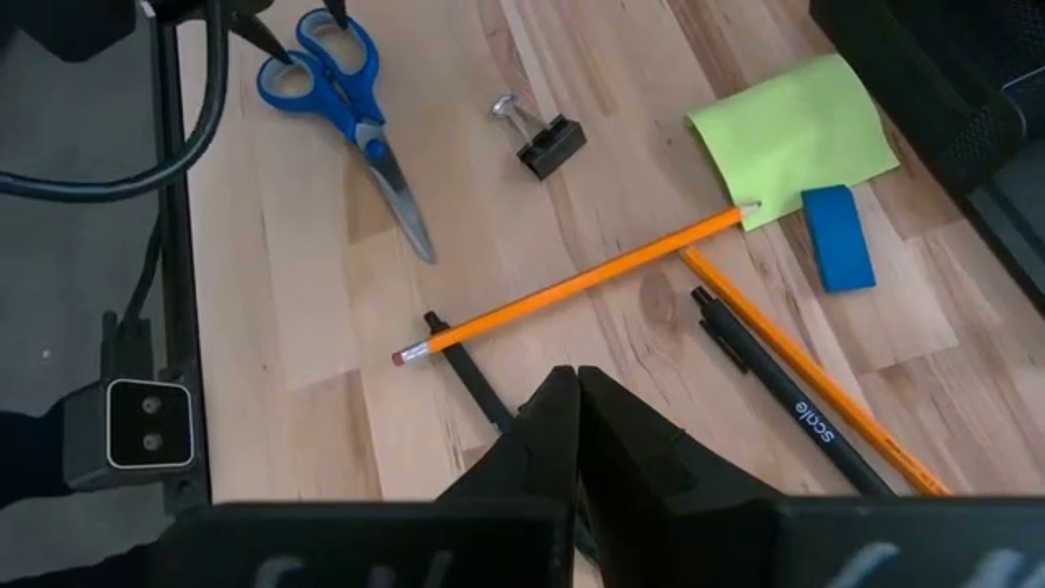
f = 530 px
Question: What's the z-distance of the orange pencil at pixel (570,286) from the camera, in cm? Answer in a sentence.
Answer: The orange pencil at pixel (570,286) has a depth from the camera of 25.1 cm.

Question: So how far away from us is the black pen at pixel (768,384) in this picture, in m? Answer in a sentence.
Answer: Measured from the camera, the black pen at pixel (768,384) is 0.226 m away.

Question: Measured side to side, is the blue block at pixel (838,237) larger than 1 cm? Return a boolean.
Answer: True

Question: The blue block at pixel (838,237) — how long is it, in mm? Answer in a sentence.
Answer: Based on the photo, the length of the blue block at pixel (838,237) is estimated at 48 mm.

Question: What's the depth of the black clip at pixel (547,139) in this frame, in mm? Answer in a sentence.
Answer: The black clip at pixel (547,139) is at a depth of 280 mm.

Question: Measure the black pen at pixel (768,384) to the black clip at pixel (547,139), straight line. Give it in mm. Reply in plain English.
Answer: Straight-line distance, the black pen at pixel (768,384) to the black clip at pixel (547,139): 161 mm.

